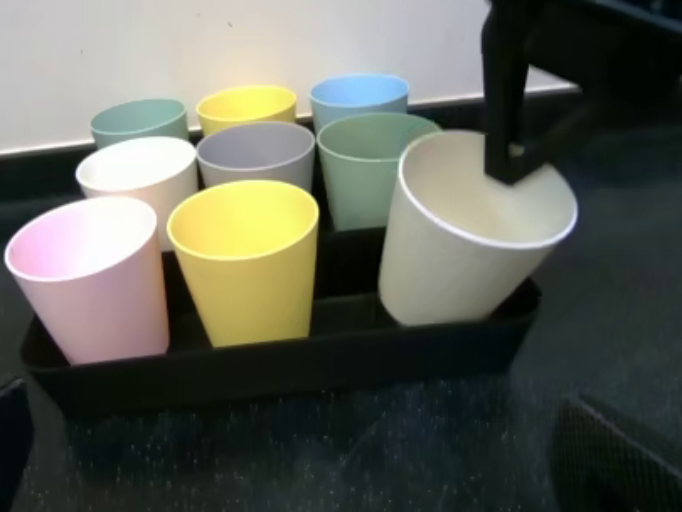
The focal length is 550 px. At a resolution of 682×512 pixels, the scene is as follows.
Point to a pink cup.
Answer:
(86, 266)

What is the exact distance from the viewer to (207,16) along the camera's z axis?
0.421 metres

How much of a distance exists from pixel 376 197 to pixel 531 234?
9.5 centimetres

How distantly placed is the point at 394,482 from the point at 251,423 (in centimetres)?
7.4

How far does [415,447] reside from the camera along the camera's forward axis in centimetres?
26.4

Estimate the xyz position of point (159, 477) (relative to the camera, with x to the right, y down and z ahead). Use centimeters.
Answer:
(-8.5, 10.4, 24.6)

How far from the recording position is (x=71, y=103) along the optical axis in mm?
442

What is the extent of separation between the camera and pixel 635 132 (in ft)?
1.812

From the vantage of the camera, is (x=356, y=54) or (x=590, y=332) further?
(x=356, y=54)

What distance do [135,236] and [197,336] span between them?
7.3cm

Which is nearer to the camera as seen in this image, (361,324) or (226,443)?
(226,443)

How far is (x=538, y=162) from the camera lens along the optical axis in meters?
0.253

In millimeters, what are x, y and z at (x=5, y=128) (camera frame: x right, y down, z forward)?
(-296, -113, 443)

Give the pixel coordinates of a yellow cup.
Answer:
(245, 250)

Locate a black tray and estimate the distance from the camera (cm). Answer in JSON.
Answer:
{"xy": [290, 359], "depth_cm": 26.8}

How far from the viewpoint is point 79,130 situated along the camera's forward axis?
0.457 m

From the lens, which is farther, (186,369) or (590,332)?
(590,332)

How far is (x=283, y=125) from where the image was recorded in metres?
0.366

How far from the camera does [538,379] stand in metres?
0.301

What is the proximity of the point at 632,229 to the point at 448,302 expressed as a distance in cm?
20.9

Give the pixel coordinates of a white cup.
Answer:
[465, 234]
